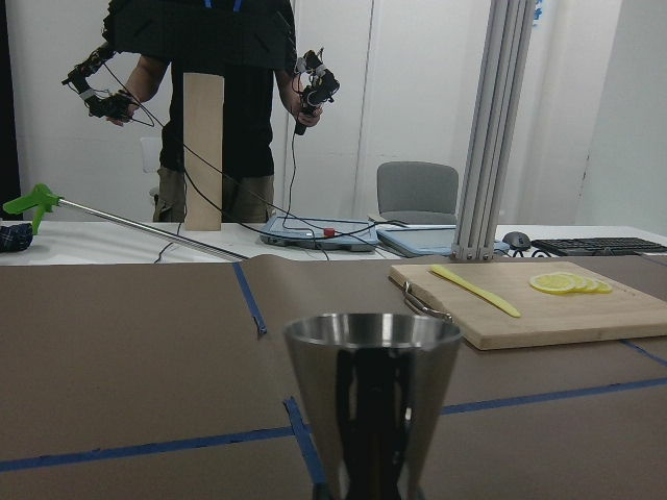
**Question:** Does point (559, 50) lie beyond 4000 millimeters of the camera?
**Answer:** no

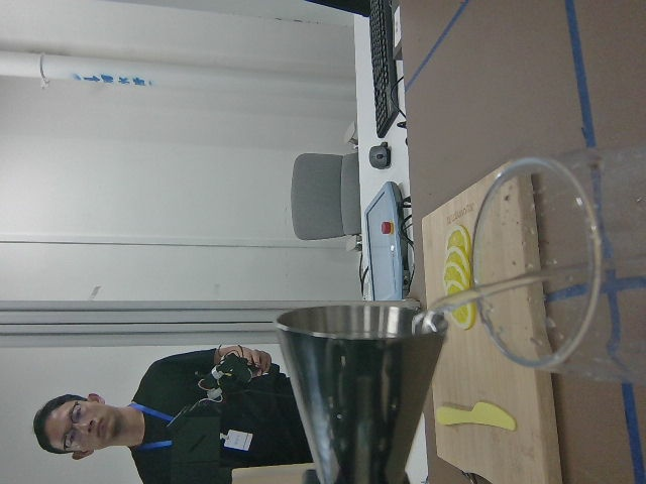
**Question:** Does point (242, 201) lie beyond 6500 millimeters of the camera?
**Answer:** no

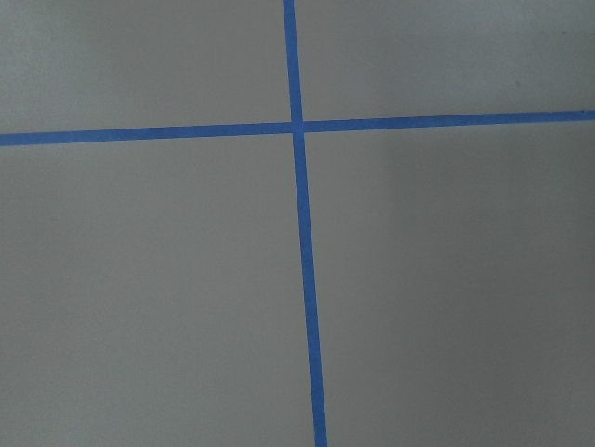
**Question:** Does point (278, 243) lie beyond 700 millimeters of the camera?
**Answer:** no

